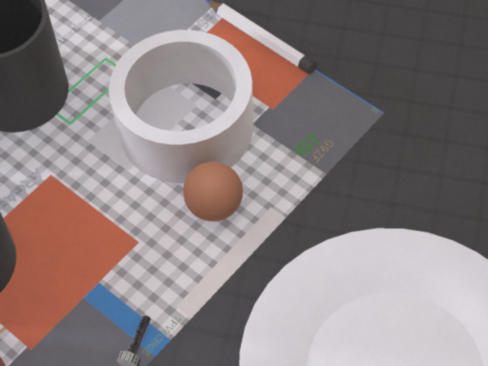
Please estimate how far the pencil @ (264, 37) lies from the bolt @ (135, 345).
Looks like 10.1 inches.
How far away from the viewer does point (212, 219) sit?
It's roughly 26.9 inches from the lens.
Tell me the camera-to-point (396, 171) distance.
Roughly 28.3 inches.
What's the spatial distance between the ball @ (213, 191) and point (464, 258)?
6.6 inches or so.
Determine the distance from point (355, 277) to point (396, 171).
~3.6 inches
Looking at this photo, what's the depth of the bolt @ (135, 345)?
About 25.5 inches from the camera.
